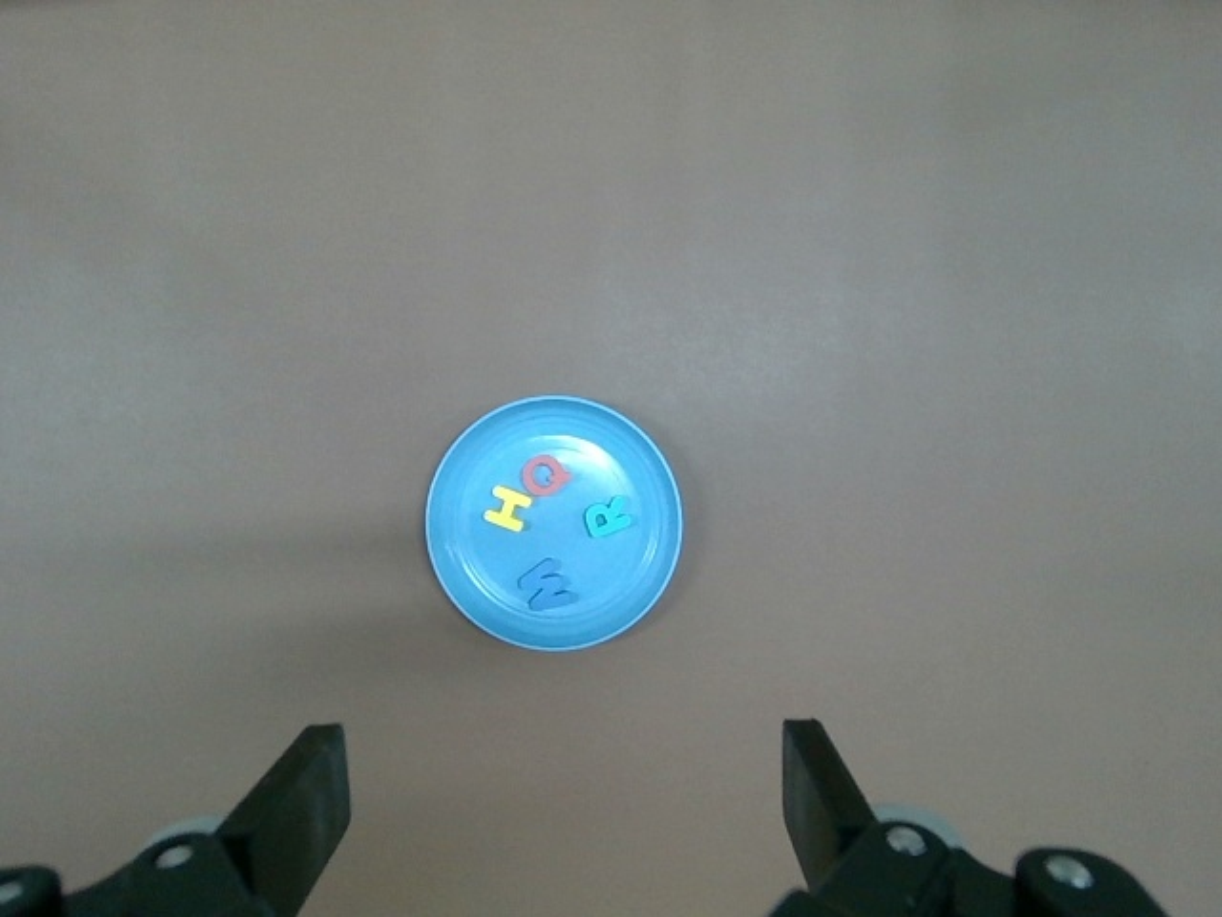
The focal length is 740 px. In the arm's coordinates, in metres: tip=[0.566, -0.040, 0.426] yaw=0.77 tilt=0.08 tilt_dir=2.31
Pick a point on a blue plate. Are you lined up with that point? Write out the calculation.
Blue plate: pixel (640, 480)
Going straight down, the gripper lands at: (595, 517)
Error right in the picture ≈ 0.036 m
Error up in the picture ≈ 0.028 m
Picture right, in the arm's axes = (cos(yaw), sin(yaw)) = (cos(0.77), sin(0.77)) = (0.718, 0.696)
Picture up, in the arm's axes = (-sin(yaw), cos(yaw)) = (-0.696, 0.718)
Move = error right × picture right + error up × picture up = 0.036 × (0.718, 0.696) + 0.028 × (-0.696, 0.718) = (0.006, 0.045) m
Target = tip + move = (0.566, -0.040) + (0.006, 0.045) = (0.572, 0.005) m
Length of the move = √(0.006² + 0.045²) = 0.045 m
Lined up (within 0.02 m)? 0.045 ≥ 0.02, so no
